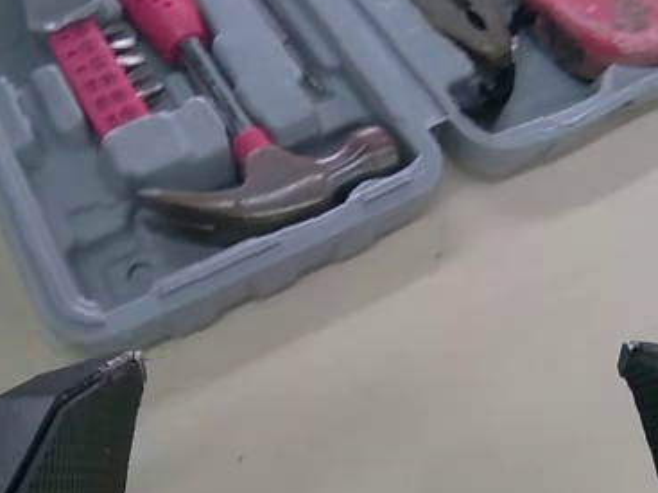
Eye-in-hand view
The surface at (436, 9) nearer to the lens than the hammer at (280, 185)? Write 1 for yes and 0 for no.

0

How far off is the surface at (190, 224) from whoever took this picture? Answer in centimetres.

20.2 cm from the camera.

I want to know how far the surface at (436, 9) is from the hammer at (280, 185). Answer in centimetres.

Somewhere around 8.8 cm.

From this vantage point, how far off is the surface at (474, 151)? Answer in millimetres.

About 215 mm.

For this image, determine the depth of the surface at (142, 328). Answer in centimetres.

I'd estimate 17.9 cm.

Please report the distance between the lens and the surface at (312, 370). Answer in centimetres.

Around 19.3 cm.

